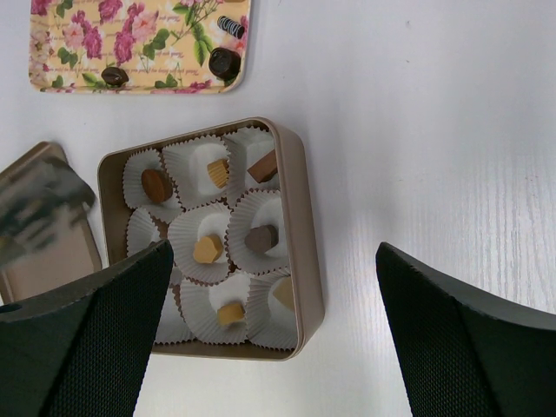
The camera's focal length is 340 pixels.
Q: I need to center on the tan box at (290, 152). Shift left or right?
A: I'm going with right.
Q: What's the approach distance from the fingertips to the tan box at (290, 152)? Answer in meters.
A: 0.120 meters ahead.
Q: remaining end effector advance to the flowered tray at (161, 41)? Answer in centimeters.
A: About 26.8 centimeters.
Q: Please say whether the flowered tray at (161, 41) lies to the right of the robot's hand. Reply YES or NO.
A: NO
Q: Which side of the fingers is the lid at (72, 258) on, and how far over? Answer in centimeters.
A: About 25.3 centimeters to the left.
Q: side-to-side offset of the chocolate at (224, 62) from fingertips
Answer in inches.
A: That's 1.9 inches to the left.
